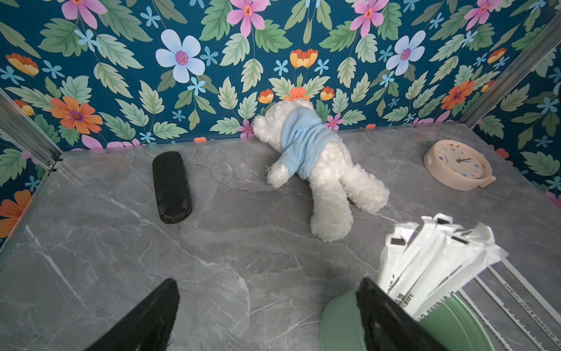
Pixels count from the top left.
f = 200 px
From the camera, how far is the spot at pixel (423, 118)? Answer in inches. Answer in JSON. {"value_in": 23.7}
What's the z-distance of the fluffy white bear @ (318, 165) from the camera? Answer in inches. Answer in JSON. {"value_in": 14.5}
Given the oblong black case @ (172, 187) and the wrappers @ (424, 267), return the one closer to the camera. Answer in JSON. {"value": "wrappers"}
